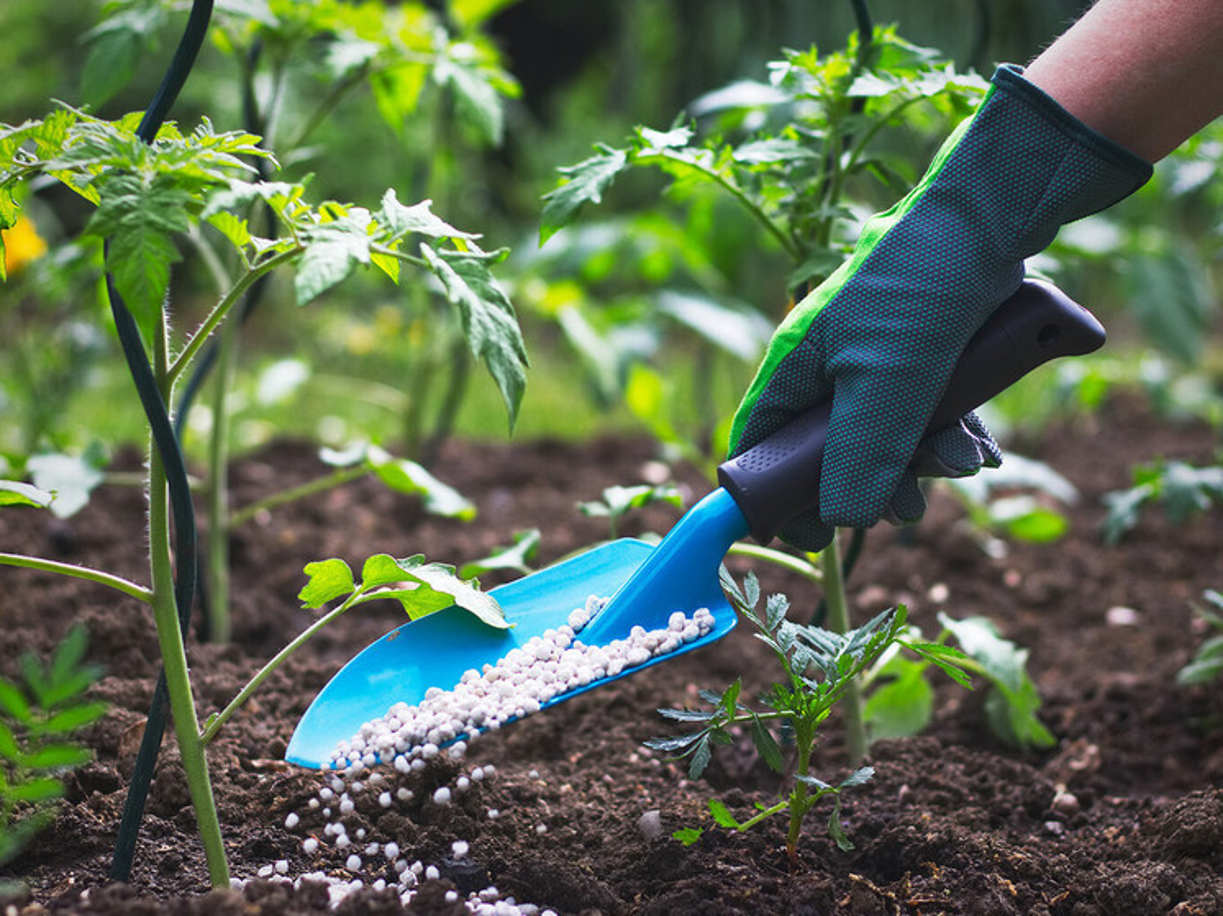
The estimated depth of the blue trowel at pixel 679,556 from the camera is 60 centimeters.
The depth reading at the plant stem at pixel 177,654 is 53 centimeters.
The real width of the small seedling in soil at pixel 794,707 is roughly 10 centimeters.
